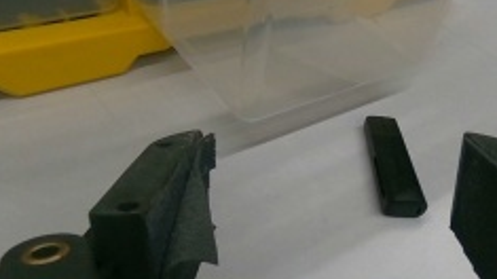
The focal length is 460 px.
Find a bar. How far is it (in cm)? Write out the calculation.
Pixel: (394, 165)
Endpoints: (373, 171), (411, 162)
Size in pixels = sqrt((411 - 373)^2 + (171 - 162)^2) = 39 px
Physical size ≈ 1.8 cm
Distance from the camera = focal length * physical size / size in pixels = 460 * 1.8 / 39 = 21.2 cm
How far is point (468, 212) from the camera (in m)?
0.106
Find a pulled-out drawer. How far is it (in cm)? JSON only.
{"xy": [305, 28], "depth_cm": 16.8}
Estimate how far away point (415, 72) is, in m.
0.283
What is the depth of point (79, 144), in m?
0.194
